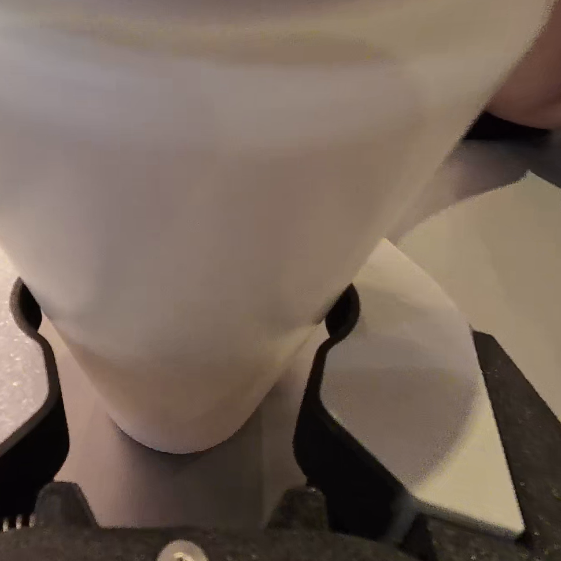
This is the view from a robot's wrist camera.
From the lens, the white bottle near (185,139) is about 0.04 m away.
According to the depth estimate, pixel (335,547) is 0.06 m from the camera.
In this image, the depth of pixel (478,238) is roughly 0.29 m.
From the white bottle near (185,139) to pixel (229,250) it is 0.02 m.
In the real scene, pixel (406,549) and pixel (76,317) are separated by 0.06 m, point to point.
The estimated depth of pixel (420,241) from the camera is 0.28 m.
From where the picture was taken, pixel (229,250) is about 0.06 m away.
